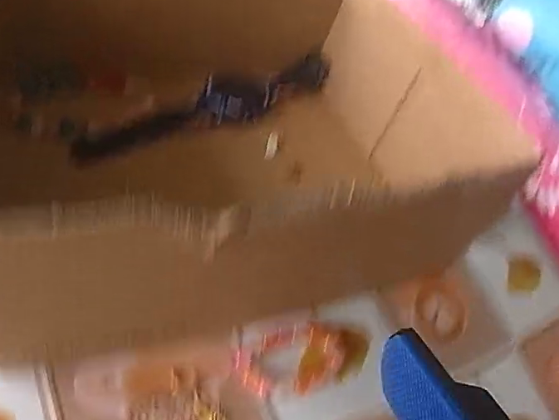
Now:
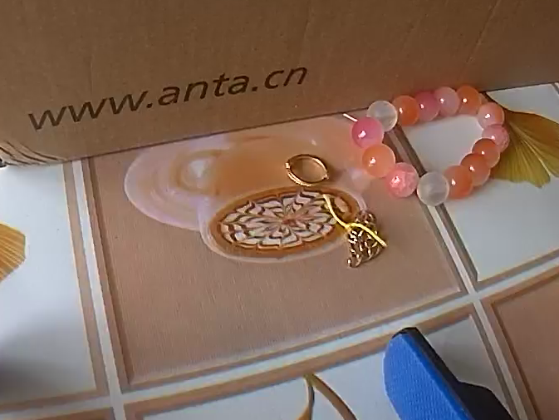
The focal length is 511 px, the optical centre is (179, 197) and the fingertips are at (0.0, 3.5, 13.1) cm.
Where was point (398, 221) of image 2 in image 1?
[240, 411]
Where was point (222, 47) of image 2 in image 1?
[140, 320]
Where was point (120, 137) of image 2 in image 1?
[71, 356]
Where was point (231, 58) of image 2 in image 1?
[144, 322]
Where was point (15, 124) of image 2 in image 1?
[11, 353]
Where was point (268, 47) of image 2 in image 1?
[166, 317]
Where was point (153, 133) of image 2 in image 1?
[91, 353]
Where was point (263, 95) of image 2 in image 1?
[161, 335]
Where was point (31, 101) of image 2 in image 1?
[25, 345]
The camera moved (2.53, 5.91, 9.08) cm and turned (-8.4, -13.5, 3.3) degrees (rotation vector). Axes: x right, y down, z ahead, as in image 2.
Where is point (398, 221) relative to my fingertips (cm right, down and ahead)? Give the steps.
Match in image 1: (240, 411)
Lens distortion: too large to triangulate
Estimated depth ≈ 13.6 cm
Right of the camera ≈ 6.2 cm
Down from the camera ≈ 0.7 cm
Offset = (right, down, depth) − fingertips = (6.2, 0.7, 13.6) − (0.0, 3.5, 13.1) = (6.2, -2.8, 0.5) cm
Would the fingertips close on that exact spot? no
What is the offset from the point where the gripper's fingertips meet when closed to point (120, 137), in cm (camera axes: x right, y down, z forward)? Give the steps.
Match in image 1: (71, 356)
Lens distortion: too large to triangulate
Estimated depth ≈ 14.3 cm
Right of the camera = (x − centre x) × depth ÷ focal length = (120 − 179) × 14.3 ÷ 511 = -1.7 cm
Down from the camera = (y − centre y) × depth ÷ focal length = (137 − 197) × 14.3 ÷ 511 = -1.7 cm
Offset = (right, down, depth) − fingertips = (-1.7, -1.7, 14.3) − (0.0, 3.5, 13.1) = (-1.7, -5.2, 1.2) cm
Would the fingertips close on that exact spot? no
